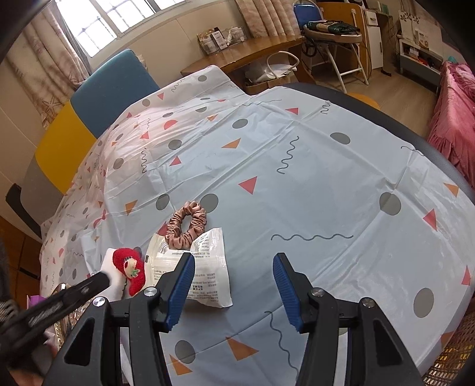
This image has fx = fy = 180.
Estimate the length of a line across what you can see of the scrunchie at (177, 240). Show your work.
Actual size ≈ 6.6 cm
Opposite edges: (168, 246), (201, 207)
Size in the image = sqrt((201 - 168)^2 + (246 - 207)^2) = 51 px
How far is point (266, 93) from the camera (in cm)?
34.5
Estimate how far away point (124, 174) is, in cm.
33.1
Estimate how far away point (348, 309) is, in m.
0.065
